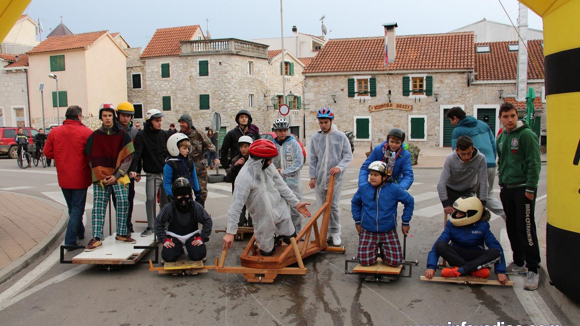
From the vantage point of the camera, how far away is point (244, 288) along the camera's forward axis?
5.14m

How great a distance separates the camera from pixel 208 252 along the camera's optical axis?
654cm

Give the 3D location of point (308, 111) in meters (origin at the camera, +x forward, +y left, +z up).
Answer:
(33.97, -1.39, 3.84)

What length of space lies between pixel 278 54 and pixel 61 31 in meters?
31.4

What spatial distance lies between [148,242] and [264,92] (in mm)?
36169

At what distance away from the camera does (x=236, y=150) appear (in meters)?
7.66

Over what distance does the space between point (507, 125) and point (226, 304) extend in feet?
12.4

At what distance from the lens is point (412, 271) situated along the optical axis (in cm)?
558

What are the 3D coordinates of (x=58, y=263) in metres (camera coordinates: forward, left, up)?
(6.07, 3.08, -1.34)

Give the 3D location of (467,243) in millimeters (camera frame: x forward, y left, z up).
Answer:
(5266, -2047, -924)

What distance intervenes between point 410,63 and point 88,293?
98.5ft

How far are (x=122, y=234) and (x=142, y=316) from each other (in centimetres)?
235

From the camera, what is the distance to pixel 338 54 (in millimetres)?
34281

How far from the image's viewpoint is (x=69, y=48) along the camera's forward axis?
3741cm

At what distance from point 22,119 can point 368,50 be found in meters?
30.0

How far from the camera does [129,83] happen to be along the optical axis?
42.0 m

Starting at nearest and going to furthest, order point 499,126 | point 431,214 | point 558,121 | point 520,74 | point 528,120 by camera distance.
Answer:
point 558,121, point 431,214, point 528,120, point 520,74, point 499,126

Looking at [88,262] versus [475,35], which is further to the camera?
[475,35]

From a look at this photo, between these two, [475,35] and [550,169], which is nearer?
[550,169]

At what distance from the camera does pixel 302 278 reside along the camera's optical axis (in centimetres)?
544

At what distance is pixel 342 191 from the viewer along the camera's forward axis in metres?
12.9

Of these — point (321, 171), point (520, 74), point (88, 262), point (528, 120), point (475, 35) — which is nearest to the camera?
point (88, 262)

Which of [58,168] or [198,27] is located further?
[198,27]
